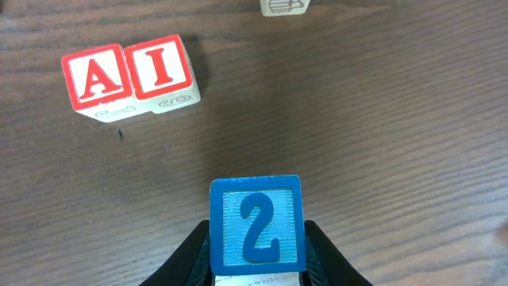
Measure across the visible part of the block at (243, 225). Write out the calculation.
Actual span: about 2.9 cm
Endpoints: (210, 228), (303, 222)
Span in the image = sqrt((303 - 210)^2 + (228 - 222)^2) = 93 px
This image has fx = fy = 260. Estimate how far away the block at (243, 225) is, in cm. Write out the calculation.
Depth = focal length * actual span / span in the image = 260 * 2.9 / 93 = 8.1 cm
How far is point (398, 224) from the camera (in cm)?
16.1
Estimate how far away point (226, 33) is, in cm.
16.7
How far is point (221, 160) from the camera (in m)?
0.158
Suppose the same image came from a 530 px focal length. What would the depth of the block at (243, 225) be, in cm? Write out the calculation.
Depth = focal length * actual span / span in the image = 530 * 2.9 / 93 = 16.5 cm
